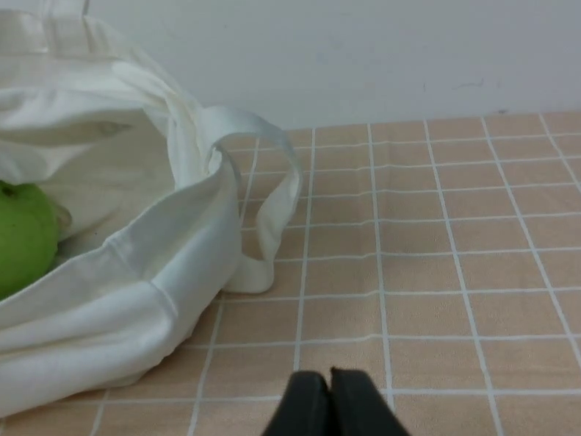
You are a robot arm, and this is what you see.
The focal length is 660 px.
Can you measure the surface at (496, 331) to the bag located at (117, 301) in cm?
19.8 centimeters
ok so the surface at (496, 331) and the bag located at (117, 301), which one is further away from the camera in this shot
The surface at (496, 331)
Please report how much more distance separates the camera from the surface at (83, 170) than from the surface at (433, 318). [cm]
6.2 centimeters
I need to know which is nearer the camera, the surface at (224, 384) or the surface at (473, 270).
The surface at (224, 384)
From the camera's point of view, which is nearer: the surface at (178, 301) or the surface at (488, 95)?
The surface at (178, 301)
